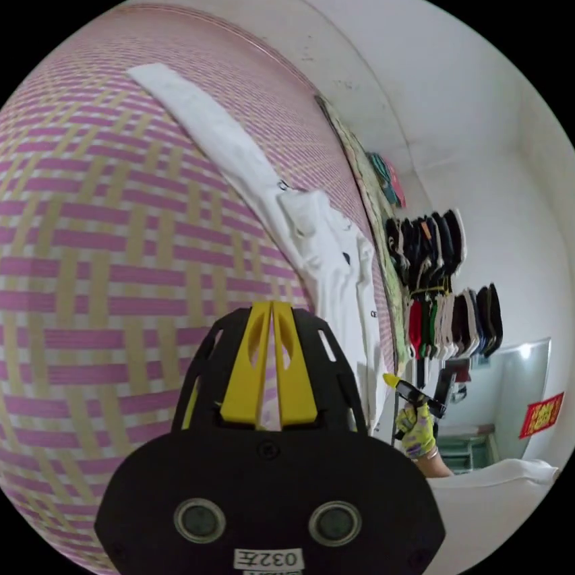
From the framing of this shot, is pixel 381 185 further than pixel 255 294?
Yes

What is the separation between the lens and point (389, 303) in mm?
930

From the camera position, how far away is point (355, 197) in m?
0.93

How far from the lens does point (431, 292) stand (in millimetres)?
1331

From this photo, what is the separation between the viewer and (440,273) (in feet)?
3.62

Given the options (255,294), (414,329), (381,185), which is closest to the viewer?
(255,294)

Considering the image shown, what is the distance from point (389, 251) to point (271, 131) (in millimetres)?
926

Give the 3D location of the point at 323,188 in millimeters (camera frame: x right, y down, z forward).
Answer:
(114, -315, 555)

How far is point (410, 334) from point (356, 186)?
94.3 cm

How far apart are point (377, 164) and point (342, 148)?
3.518 ft

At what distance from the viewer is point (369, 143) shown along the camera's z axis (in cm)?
173.7

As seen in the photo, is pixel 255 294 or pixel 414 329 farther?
pixel 414 329

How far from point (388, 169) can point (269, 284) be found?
2.38 metres

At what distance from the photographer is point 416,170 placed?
2044mm

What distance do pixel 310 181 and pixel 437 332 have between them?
3.281ft

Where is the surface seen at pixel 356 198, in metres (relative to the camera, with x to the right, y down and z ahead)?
(0.381, -0.490, 0.945)

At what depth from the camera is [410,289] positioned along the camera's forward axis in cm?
131.9

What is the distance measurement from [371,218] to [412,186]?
199.0 centimetres

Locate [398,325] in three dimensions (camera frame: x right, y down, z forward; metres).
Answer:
(0.611, 0.200, 0.925)

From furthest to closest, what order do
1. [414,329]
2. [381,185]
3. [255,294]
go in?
1. [381,185]
2. [414,329]
3. [255,294]

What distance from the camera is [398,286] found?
1009 millimetres

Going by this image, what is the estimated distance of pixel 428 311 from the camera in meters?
0.93
